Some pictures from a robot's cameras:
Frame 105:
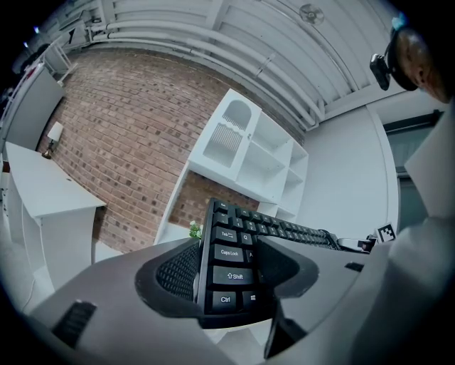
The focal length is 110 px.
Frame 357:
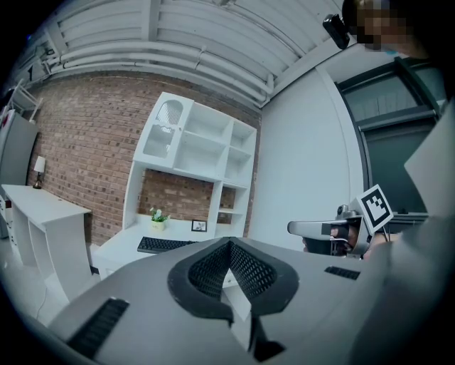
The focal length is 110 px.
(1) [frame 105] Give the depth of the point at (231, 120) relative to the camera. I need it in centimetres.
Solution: 66.6 centimeters
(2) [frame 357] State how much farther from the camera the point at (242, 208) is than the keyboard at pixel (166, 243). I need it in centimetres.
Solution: 47.2 centimeters
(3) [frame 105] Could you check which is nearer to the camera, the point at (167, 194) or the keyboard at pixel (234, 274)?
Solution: the keyboard at pixel (234, 274)
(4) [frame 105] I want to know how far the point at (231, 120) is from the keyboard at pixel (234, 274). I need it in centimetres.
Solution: 77.5 centimeters
